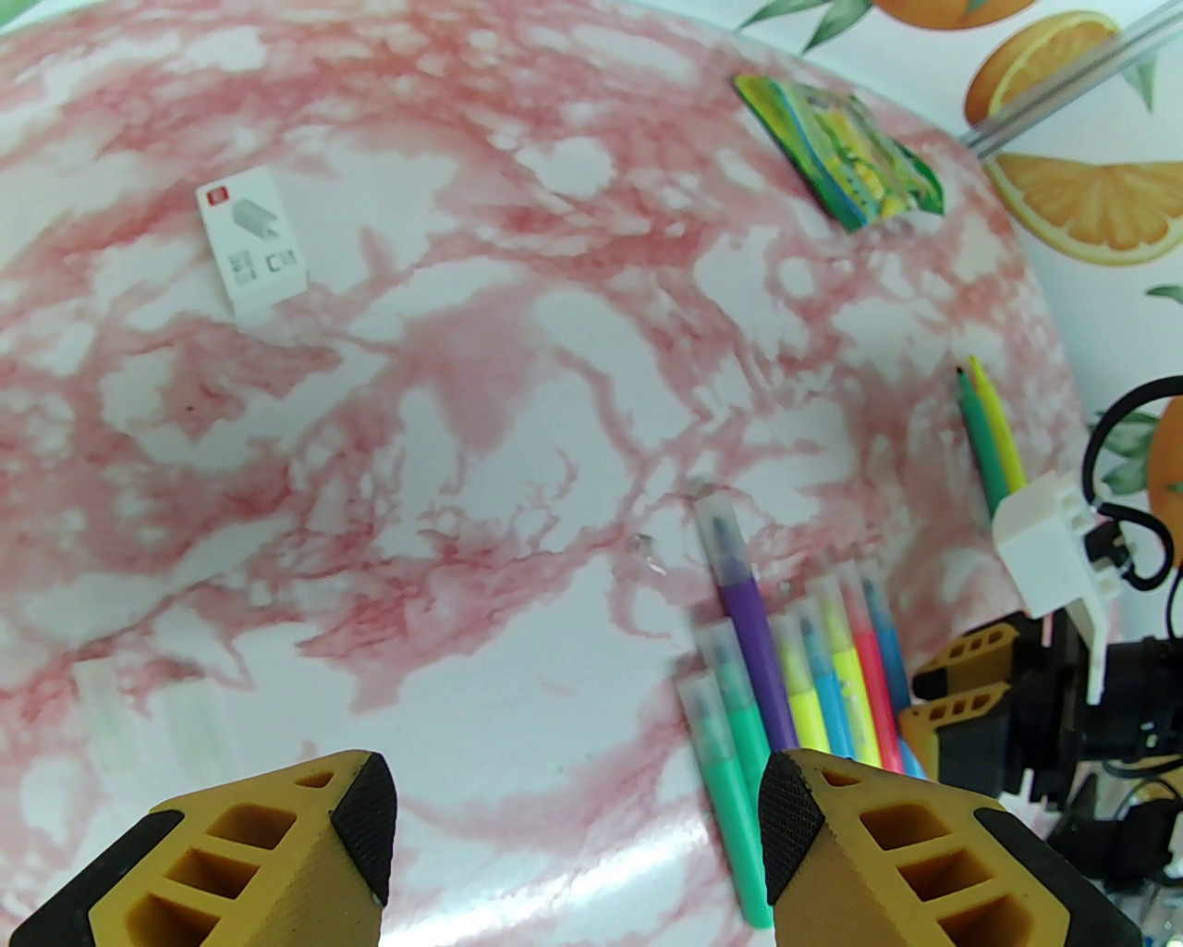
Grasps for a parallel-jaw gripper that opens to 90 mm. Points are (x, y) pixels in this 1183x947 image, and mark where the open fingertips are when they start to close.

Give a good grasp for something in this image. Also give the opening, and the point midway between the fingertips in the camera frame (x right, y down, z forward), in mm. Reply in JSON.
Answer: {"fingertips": [[186, 270], [311, 222]], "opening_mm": 52, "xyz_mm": [-119, -85, 195]}

